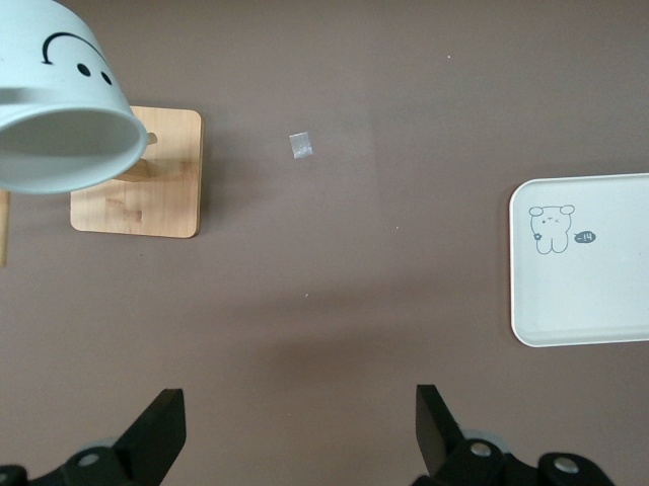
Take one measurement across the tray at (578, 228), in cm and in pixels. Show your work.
True span ≈ 22.2 cm
Edge pixels: (579, 177), (579, 343)
Span in pixels = 343 - 177 = 166 px
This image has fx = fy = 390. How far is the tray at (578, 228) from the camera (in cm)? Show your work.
Distance = focal length × true span / span in pixels = 390 × 22.2 / 166 = 52.2 cm
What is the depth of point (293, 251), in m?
0.515
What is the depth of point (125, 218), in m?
0.501
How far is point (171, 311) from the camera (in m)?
0.520
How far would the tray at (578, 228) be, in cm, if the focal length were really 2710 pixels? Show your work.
Distance = focal length × true span / span in pixels = 2710 × 22.2 / 166 = 362.4 cm
